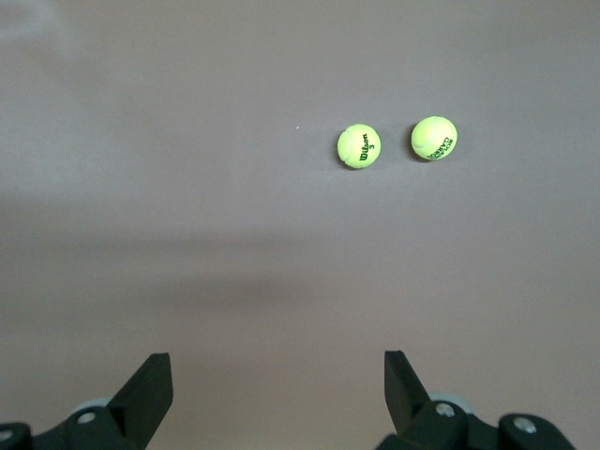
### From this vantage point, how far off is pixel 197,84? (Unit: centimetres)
approx. 61.0 centimetres

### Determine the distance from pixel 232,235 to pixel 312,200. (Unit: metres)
approx. 0.152 metres

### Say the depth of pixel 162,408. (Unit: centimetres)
approx. 14.0 centimetres

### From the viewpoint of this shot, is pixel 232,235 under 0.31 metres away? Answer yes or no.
no

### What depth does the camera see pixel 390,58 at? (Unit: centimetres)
approx. 59.9 centimetres

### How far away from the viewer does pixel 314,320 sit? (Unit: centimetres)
approx. 64.4 centimetres

